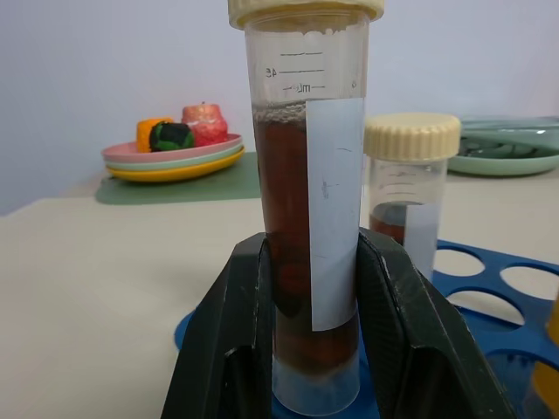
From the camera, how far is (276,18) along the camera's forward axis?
0.07 m

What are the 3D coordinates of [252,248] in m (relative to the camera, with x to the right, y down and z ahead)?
(-0.006, 0.009, 0.084)

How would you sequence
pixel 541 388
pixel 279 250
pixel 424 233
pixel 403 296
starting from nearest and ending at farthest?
pixel 403 296 < pixel 279 250 < pixel 541 388 < pixel 424 233

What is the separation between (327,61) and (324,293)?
0.05 m

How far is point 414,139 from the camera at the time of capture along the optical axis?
0.12 metres

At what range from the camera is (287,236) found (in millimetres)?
82

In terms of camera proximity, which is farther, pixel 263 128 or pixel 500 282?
pixel 500 282

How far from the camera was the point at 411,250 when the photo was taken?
0.14m

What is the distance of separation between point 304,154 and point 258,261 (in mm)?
26

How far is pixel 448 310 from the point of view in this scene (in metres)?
0.06

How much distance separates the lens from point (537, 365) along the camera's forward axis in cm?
11.1

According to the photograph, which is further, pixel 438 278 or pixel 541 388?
pixel 438 278

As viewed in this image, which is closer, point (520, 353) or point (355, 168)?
point (355, 168)

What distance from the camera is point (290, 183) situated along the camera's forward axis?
78 millimetres

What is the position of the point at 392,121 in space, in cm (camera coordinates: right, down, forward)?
(4.4, -3.4, 13.1)

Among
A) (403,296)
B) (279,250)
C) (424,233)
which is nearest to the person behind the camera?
(403,296)

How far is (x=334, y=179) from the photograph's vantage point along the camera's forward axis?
3.00 inches

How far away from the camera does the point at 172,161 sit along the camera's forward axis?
16.68 inches

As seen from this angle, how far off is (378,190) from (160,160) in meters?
0.34

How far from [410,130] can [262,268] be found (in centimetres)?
7.8

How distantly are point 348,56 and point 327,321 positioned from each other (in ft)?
0.20

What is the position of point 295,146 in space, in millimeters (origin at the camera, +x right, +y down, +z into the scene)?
(4, -14, 75)

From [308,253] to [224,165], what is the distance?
399mm
